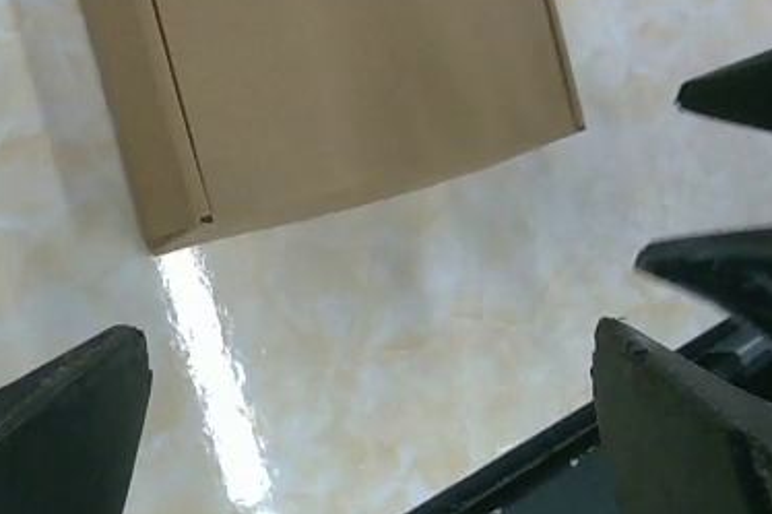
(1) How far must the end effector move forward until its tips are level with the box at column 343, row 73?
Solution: Depth-wise, along the approach, the box at column 343, row 73 lies in front of the fingers by 5.5 inches.
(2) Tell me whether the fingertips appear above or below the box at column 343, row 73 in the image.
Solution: The fingertips appear below the box at column 343, row 73 in the image.
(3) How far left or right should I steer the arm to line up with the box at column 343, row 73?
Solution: The sideways correction needed to align the end effector with the box at column 343, row 73 is 0.3 inches to the left.
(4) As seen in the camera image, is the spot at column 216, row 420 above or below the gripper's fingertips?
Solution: The spot at column 216, row 420 appears below the gripper's fingertips in the camera image.
